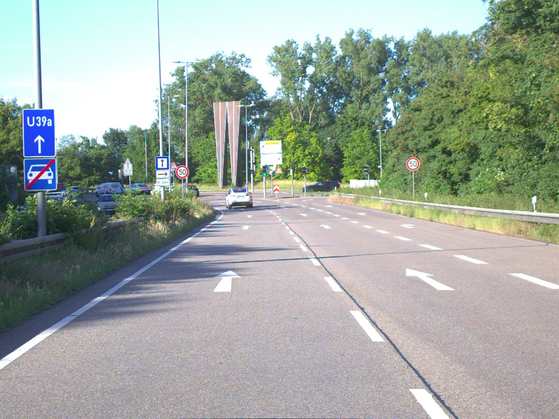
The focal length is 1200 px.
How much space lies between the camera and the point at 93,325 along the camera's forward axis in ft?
44.8

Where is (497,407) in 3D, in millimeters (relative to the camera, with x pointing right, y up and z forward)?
(1556, -1408, 8584)

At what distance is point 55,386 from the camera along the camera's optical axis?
9.46 meters

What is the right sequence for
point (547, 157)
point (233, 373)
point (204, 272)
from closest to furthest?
point (233, 373), point (204, 272), point (547, 157)

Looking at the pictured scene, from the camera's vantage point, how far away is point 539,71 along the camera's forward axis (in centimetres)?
4884

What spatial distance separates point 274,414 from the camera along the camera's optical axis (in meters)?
8.31

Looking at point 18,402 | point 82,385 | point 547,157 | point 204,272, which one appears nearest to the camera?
point 18,402

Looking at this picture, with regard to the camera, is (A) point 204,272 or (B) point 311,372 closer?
(B) point 311,372

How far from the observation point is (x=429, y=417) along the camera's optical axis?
8.34 metres

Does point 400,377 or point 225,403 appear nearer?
point 225,403

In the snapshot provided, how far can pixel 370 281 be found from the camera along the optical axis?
796 inches

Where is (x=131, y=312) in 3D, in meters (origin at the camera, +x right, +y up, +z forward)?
(-1.88, -1.31, 15.27)

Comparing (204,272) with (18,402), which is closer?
(18,402)

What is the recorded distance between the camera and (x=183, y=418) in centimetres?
817

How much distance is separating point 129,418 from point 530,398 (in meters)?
3.03

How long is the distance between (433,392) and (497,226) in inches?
1322

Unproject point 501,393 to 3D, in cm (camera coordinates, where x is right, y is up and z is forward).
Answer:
(170, -140, 920)

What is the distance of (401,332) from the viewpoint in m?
13.1

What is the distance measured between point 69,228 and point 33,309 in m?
8.67

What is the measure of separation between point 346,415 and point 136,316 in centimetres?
680

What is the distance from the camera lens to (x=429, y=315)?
14.8 meters

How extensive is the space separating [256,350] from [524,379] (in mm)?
2870

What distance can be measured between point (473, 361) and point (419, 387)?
60.0 inches
